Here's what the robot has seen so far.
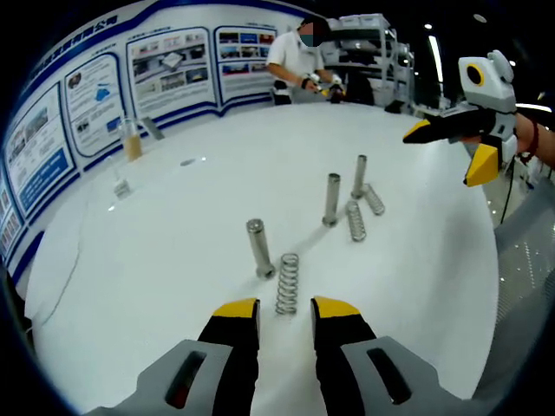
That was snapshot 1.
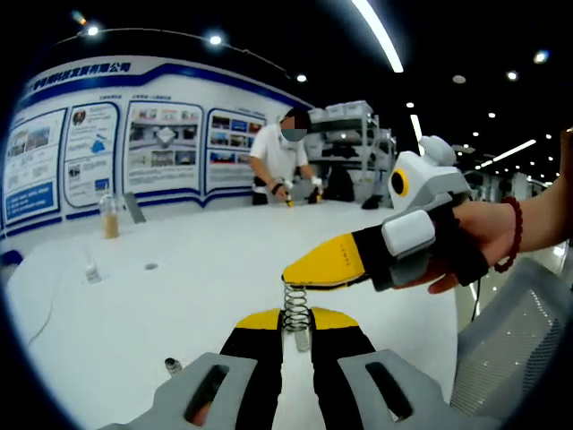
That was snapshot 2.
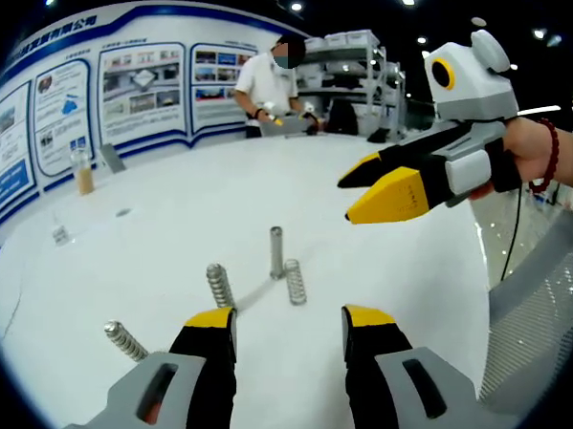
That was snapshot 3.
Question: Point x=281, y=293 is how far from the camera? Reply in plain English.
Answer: 0.189 metres, roughly.

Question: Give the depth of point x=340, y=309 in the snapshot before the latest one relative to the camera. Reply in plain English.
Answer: It's about 0.285 metres away.

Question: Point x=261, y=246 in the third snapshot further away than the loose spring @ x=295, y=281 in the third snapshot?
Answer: yes

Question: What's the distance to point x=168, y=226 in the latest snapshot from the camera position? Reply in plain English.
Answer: About 0.293 metres.

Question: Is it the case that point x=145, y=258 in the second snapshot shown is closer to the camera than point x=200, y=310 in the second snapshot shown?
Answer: no

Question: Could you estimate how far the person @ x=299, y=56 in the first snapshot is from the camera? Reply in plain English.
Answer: That's 1.048 metres.

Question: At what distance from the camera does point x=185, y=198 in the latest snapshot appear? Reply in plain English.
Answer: It's 0.396 metres away.

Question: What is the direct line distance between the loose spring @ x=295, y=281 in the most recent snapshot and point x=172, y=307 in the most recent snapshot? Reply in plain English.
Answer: Roughly 0.128 metres.

